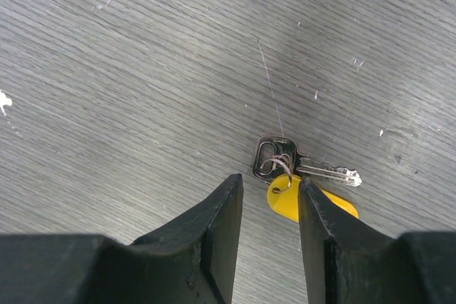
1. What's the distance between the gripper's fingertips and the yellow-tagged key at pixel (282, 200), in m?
Looks like 0.012 m.
